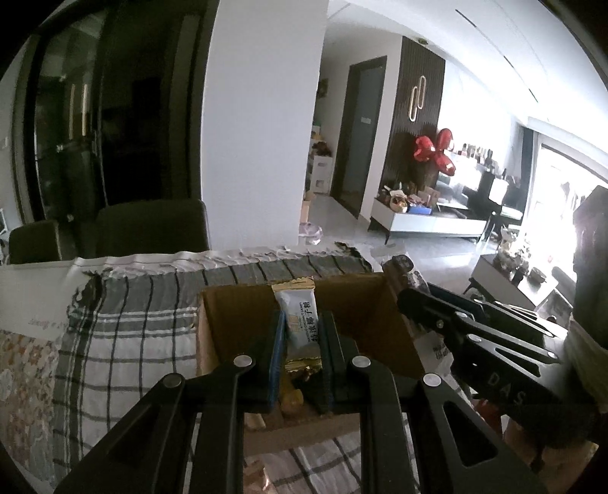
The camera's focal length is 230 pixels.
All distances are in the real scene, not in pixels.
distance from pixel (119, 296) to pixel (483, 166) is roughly 3928 millimeters
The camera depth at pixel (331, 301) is 279 millimeters.
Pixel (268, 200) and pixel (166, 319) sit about 1067 millimeters from each other.
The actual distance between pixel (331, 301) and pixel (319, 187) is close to 3387 millimeters.
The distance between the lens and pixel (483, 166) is 2427 millimeters.
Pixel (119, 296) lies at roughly 369 millimeters from the camera.
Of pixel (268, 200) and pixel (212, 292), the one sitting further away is pixel (268, 200).
